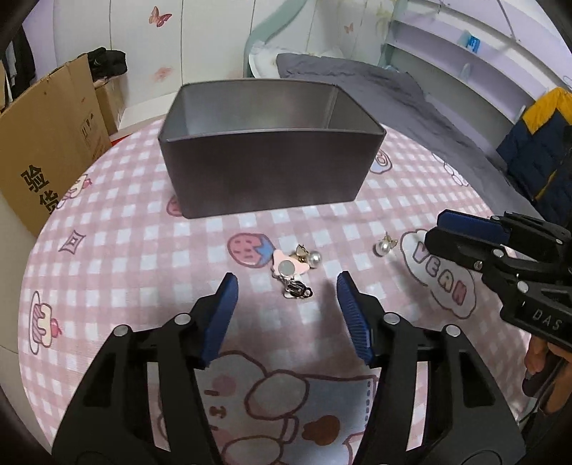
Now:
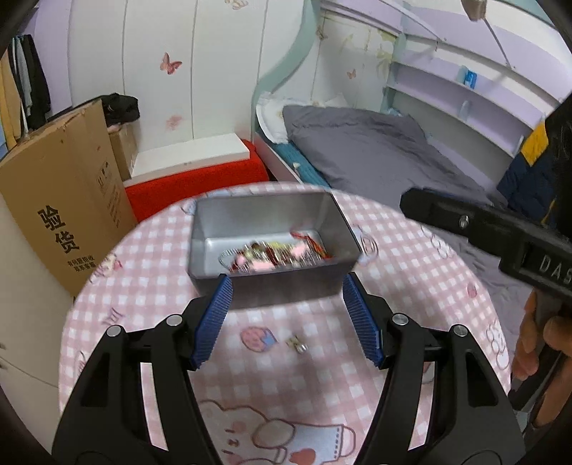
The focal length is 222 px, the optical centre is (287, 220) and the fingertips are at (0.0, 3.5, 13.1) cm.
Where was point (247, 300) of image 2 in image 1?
[238, 203]
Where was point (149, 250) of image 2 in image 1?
[124, 161]
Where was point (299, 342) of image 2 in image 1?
[308, 253]
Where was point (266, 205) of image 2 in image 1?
[263, 93]
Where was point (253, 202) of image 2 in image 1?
[246, 87]
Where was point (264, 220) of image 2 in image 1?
[259, 113]
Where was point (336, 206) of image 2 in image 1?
[347, 96]
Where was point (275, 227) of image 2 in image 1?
[273, 121]
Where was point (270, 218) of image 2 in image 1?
[266, 112]
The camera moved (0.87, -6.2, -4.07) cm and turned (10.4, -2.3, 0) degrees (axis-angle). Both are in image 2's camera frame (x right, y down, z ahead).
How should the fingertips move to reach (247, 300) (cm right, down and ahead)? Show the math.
Match in image 1: (238, 203)
Lens distortion: too large to triangulate
Estimated depth: about 18.4 cm
Right of the camera: about -3.5 cm
Down from the camera: about 7.1 cm
From the fingertips = (right, down, depth) - fingertips = (-3.5, 7.1, 18.4) - (0.0, 3.5, 13.1) = (-3.5, 3.6, 5.3) cm
Between the fingers? no
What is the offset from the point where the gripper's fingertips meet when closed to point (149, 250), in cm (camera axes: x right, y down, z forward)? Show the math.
Match in image 1: (124, 161)
Lens distortion: too large to triangulate
Estimated depth: about 22.8 cm
Right of the camera: about -16.7 cm
Down from the camera: about 3.6 cm
From the fingertips = (right, down, depth) - fingertips = (-16.7, 3.6, 22.8) - (0.0, 3.5, 13.1) = (-16.7, 0.1, 9.7) cm
Between the fingers? no
